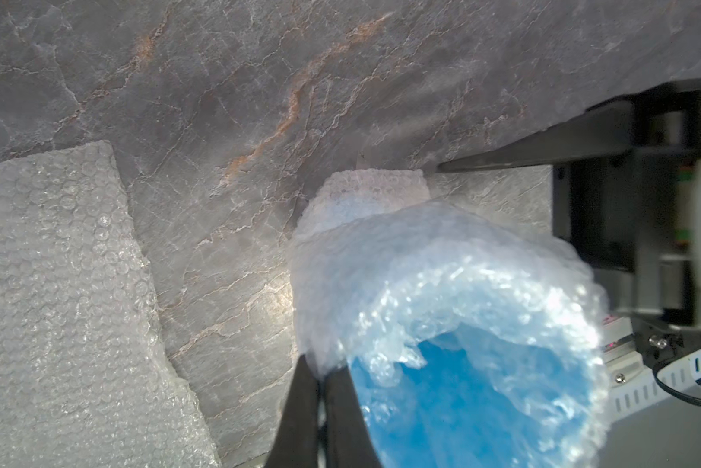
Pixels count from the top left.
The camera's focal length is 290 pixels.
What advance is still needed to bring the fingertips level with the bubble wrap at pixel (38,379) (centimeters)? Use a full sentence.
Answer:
The approach depth from the fingertips to the bubble wrap at pixel (38,379) is about 9.5 centimeters.
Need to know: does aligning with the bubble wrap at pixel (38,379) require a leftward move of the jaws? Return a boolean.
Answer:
True
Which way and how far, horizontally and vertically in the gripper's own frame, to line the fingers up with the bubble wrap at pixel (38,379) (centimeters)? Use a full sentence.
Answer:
To center the bubble wrap at pixel (38,379) on the tool axis, the gripper moves 23.3 centimeters left and 14.5 centimeters down.
